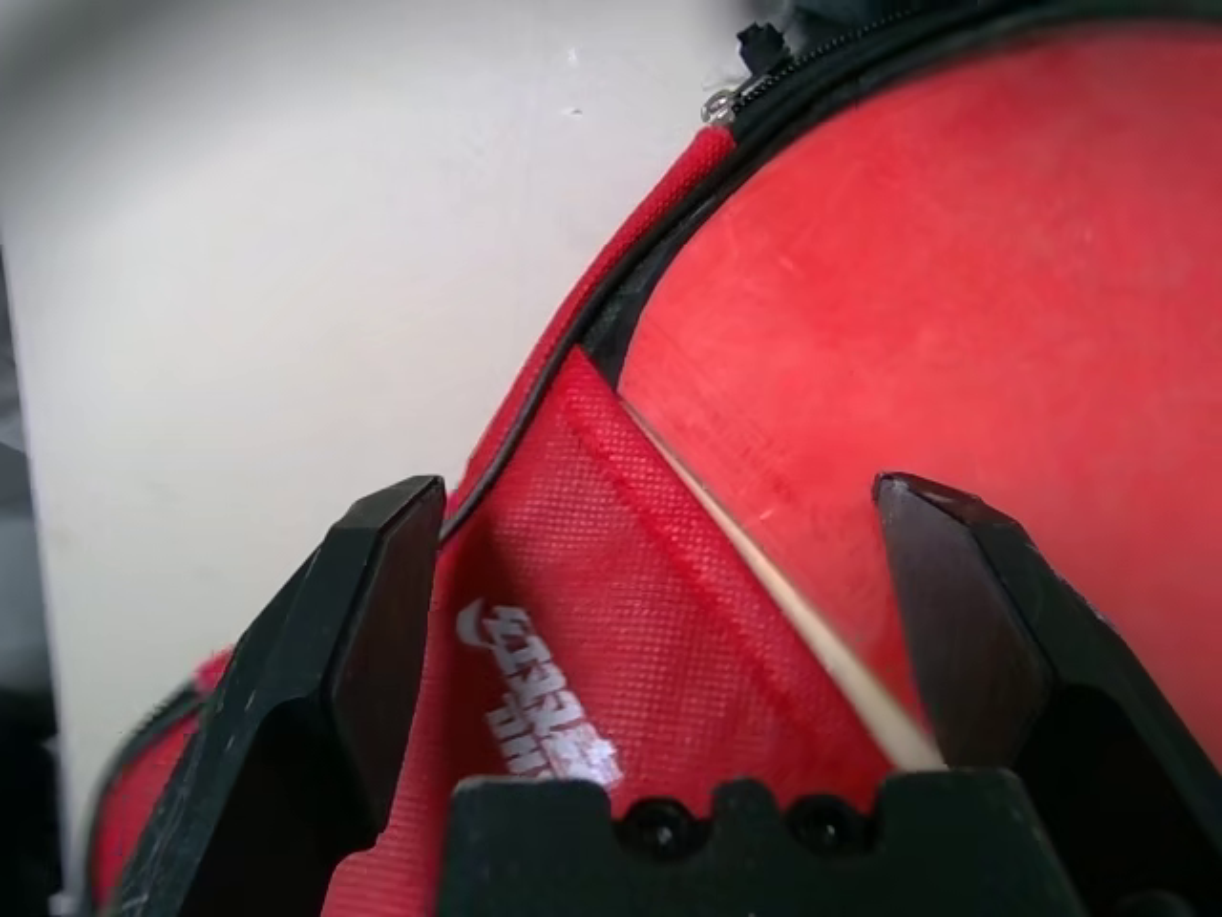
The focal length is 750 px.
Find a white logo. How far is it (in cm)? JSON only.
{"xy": [545, 734], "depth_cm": 12.9}
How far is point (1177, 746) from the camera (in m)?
0.07
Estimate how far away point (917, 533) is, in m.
0.11
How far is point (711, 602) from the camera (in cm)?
12.5
